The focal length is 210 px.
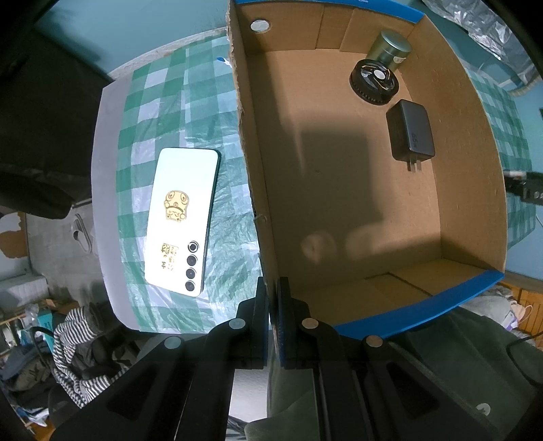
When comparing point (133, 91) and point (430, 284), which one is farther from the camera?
point (133, 91)

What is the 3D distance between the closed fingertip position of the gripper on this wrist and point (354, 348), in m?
0.073

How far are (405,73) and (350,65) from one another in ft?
0.278

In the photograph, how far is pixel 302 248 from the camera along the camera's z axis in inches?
8.27

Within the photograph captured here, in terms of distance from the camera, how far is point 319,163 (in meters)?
0.205

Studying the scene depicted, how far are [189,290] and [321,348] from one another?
0.187 m

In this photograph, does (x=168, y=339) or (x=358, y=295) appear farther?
(x=358, y=295)

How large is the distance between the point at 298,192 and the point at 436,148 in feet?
0.628

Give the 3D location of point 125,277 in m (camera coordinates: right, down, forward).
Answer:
(-0.190, 0.065, 0.220)

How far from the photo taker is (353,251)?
209 millimetres

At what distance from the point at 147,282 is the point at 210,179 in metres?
0.148

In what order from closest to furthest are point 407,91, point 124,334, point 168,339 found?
point 168,339
point 407,91
point 124,334

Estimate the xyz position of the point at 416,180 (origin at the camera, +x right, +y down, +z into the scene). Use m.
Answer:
(0.179, -0.058, 0.203)

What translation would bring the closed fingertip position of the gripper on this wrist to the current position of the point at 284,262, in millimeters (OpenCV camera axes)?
(15, 0, 80)

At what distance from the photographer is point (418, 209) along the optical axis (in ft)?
0.672

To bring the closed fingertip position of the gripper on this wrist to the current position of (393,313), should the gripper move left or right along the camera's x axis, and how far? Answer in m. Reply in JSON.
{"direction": "right", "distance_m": 0.084}

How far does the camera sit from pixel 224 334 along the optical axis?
0.072m

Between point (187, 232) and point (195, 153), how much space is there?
0.285 feet

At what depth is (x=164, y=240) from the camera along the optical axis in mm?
212

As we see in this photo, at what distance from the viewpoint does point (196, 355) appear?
0.213 feet

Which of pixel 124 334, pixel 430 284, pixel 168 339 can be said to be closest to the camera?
pixel 168 339

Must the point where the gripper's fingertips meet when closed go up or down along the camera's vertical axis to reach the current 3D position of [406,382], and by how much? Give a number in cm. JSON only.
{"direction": "down", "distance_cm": 1.8}

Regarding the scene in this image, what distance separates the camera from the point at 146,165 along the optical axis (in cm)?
21.2

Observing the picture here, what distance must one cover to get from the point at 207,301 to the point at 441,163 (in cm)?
32.8

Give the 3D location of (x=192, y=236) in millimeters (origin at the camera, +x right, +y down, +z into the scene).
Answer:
(-83, 9, 211)

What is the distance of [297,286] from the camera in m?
0.211

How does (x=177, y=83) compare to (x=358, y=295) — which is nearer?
(x=358, y=295)
